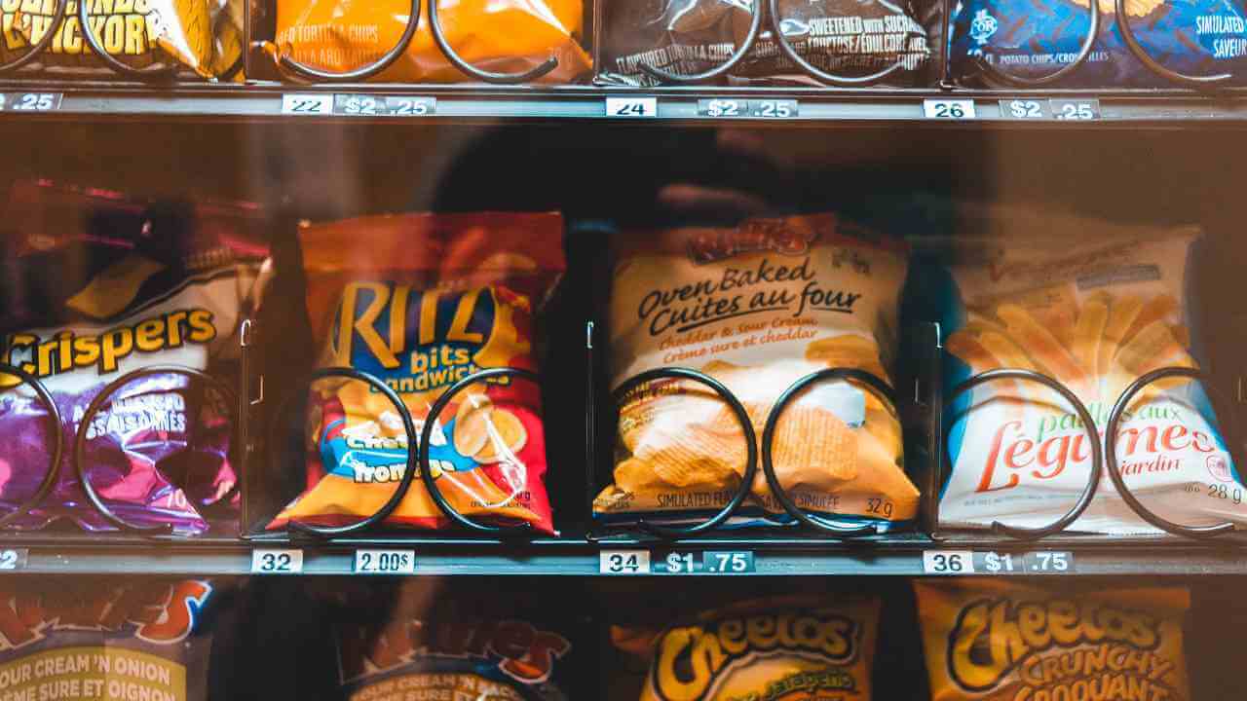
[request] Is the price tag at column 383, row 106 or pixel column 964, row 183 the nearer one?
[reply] The price tag at column 383, row 106
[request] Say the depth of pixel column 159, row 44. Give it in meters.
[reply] Approximately 0.504 m
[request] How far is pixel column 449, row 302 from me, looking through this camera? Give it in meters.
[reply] Approximately 0.551 m
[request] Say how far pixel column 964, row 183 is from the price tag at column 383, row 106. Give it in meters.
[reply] Approximately 0.288 m
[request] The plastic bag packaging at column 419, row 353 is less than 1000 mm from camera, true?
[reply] Yes
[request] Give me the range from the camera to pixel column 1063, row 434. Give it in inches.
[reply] Approximately 20.7 in
